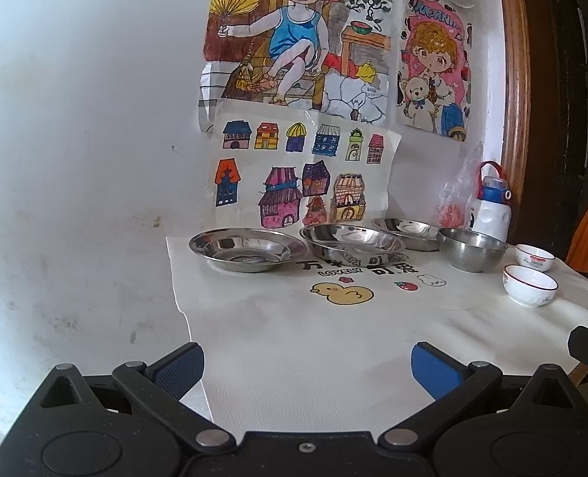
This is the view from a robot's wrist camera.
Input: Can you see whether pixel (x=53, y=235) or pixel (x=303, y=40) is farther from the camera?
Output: pixel (x=303, y=40)
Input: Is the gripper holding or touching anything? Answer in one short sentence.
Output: No, the gripper is open and isn't holding anything.
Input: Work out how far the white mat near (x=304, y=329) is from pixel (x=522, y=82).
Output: approximately 841 mm
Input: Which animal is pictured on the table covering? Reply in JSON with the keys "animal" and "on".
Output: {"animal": "yellow duck", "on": "white table covering"}
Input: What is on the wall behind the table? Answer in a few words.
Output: Colourful drawings of children and houses
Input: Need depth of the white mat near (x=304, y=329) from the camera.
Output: approximately 282 mm
